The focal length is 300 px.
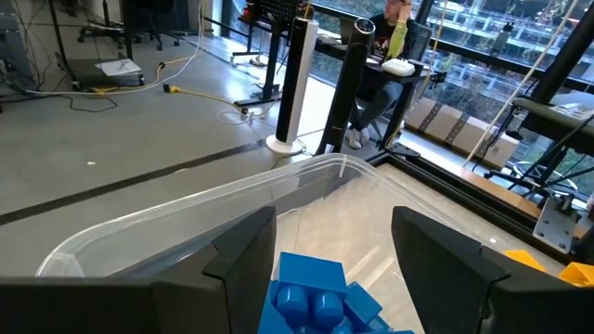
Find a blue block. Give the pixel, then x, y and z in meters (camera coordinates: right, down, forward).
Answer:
(311, 288), at (0.010, 0.105, 0.266)

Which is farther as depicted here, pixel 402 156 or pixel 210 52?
pixel 210 52

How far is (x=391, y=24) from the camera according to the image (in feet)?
6.772

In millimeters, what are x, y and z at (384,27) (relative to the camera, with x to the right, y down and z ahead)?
(587, -985, 2063)

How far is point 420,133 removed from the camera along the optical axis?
10.396 ft

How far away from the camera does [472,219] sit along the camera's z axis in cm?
52.3

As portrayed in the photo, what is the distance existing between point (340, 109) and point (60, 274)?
1.850 metres

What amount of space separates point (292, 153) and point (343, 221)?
6.024ft

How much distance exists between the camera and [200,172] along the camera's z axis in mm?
1900

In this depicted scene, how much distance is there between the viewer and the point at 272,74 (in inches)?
117.95

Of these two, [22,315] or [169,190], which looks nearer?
[22,315]

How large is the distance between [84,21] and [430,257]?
4.590 m

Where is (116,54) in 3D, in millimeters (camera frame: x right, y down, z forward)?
(-1914, -1210, 3109)

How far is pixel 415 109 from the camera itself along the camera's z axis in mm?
3195

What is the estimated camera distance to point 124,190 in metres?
1.625

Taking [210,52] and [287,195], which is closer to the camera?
[287,195]

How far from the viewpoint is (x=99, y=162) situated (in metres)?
1.779

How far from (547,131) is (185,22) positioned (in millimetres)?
4227
